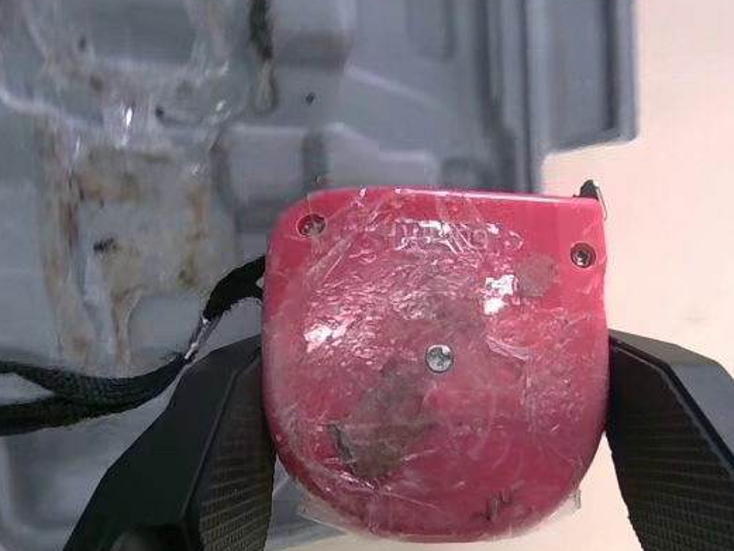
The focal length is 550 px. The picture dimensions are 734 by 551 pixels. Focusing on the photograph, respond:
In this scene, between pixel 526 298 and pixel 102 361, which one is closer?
pixel 526 298

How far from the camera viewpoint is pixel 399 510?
8.1cm

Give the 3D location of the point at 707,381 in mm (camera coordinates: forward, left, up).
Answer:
(73, -46, -14)

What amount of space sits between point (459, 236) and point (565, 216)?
0.71 inches

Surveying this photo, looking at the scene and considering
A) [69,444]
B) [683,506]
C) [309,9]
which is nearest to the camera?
[683,506]

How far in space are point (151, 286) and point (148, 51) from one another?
50mm

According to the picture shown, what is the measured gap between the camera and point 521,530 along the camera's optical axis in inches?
3.23

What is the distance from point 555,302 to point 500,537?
0.122 ft

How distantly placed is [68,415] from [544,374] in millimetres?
85

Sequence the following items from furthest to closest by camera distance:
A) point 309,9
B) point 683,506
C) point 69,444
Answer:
point 309,9, point 69,444, point 683,506

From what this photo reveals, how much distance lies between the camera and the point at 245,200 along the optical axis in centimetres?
12.7

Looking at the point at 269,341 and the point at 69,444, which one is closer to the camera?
the point at 269,341

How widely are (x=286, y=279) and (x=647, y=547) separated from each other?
0.069 meters

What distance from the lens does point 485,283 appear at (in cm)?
8.7

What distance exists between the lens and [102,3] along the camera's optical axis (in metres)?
0.118

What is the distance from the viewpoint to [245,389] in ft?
0.265

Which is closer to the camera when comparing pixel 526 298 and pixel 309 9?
pixel 526 298

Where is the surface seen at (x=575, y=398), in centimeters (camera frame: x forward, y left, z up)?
(8.4, -3.2, -1.9)

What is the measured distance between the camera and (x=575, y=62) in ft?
0.498

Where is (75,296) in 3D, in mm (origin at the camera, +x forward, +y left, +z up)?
(111, 58, -4)

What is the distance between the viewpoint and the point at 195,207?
0.123 meters

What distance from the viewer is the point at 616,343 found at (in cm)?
9.2

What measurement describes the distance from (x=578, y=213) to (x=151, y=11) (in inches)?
3.84
